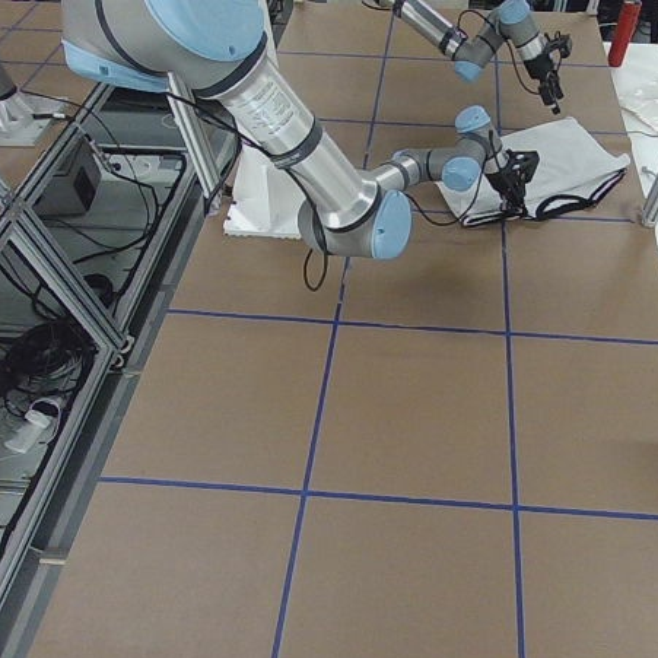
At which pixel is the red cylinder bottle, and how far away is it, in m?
(628, 22), 1.988 m
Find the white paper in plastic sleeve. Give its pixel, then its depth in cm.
(657, 95), 198.0 cm
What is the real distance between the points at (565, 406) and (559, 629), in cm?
42.4
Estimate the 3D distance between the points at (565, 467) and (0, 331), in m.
2.197
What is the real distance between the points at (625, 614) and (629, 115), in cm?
166.1
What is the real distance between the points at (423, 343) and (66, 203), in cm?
210.0
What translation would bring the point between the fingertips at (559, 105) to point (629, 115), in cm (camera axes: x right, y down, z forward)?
33.2, -9.5, 30.0
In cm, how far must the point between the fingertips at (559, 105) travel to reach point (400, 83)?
56.5
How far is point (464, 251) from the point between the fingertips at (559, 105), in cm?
60.2
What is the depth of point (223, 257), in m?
1.374
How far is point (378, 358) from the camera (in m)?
1.197
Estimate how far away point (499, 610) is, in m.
0.908
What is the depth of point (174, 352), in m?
1.204
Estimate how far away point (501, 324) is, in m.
1.257
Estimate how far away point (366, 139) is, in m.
1.665
